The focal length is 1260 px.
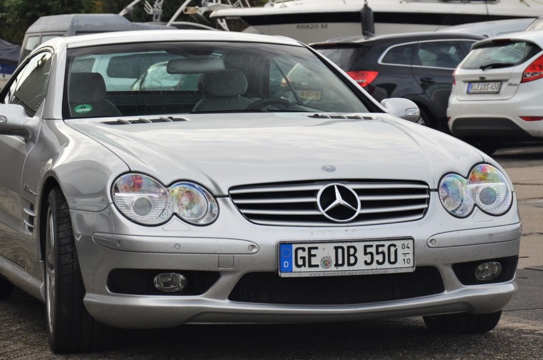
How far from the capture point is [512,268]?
16.8 ft

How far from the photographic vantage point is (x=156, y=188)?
468cm

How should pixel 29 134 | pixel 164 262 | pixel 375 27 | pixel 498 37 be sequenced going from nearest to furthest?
1. pixel 164 262
2. pixel 29 134
3. pixel 498 37
4. pixel 375 27

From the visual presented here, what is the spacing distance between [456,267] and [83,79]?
2030 mm

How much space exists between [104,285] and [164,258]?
30 cm

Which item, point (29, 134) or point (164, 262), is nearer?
point (164, 262)

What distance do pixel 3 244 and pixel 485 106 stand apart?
34.5ft

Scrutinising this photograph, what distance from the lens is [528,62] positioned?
15280mm

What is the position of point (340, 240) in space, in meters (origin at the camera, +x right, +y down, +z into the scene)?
(0.25, 0.22, 4.64)

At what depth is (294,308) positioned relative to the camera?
470 cm

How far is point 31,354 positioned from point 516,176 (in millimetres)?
9543

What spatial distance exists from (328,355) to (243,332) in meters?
0.65

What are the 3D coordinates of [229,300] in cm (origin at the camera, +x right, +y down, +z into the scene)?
(-16, 45, 469)

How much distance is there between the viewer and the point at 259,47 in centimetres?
627

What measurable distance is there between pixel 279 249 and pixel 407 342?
36.1 inches

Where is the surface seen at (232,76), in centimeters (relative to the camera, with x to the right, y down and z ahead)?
(-19, -49, 599)

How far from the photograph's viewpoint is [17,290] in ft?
23.2

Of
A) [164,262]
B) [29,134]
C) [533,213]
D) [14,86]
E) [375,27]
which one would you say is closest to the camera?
[164,262]

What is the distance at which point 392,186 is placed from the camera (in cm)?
481

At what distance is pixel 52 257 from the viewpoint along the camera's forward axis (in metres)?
5.04

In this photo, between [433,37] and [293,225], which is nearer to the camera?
[293,225]

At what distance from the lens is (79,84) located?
586cm

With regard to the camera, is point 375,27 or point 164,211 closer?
point 164,211
